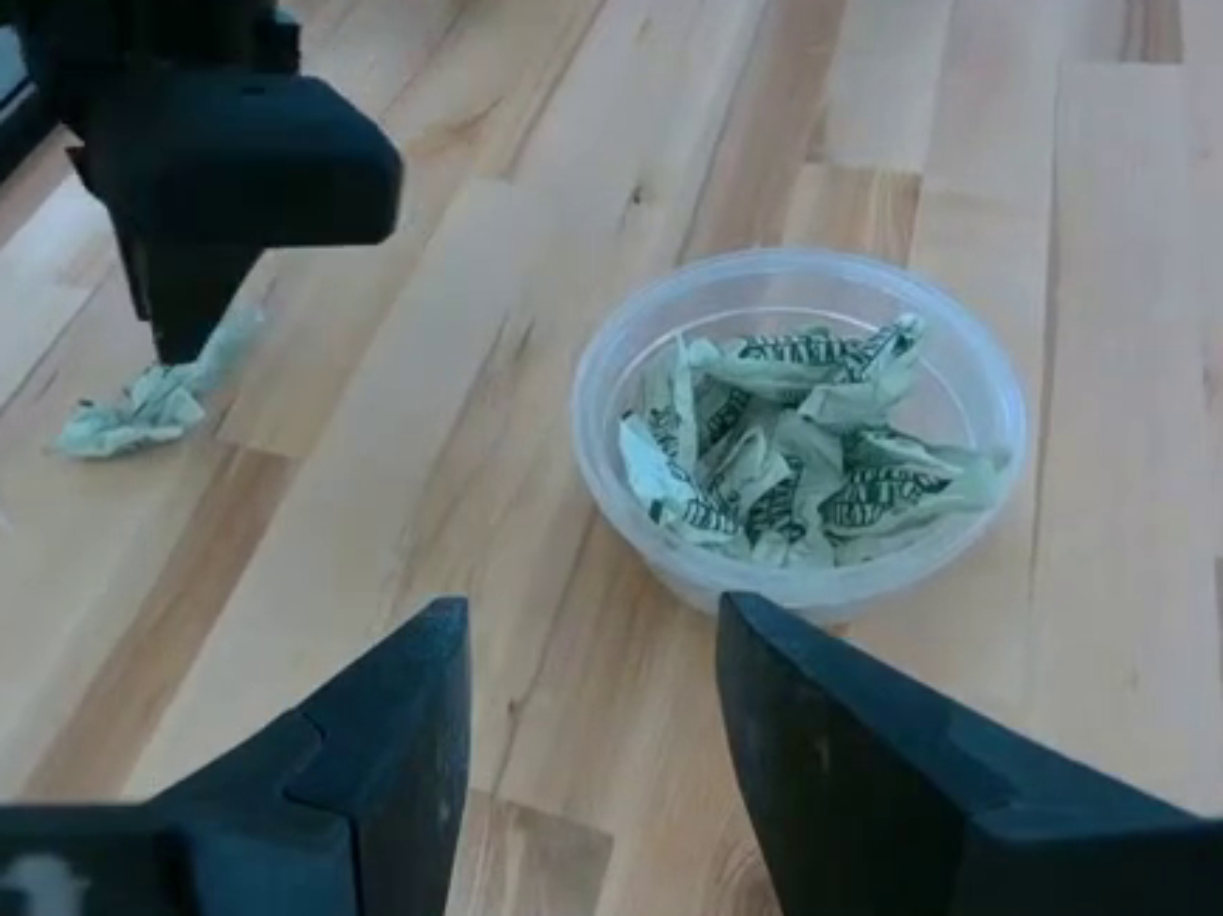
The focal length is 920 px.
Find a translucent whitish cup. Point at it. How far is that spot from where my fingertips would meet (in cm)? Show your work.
Where the fingertips would meet: pixel (604, 638), depth ≈ 11.0 cm
Translucent whitish cup: pixel (767, 288), depth ≈ 25.2 cm
Ahead = object depth − fingertip depth = 25.2 − 11.0 = 14.2 cm
Right of the fingertips ≈ 5.9 cm
Down from the fingertips ≈ -7.2 cm
Total distance = √(ahead² + right² + down²) = √(14.2² + 5.9² + (-7.2)²) = 17.0 cm
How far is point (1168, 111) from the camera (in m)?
0.340
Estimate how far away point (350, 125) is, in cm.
19.5
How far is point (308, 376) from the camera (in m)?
0.327
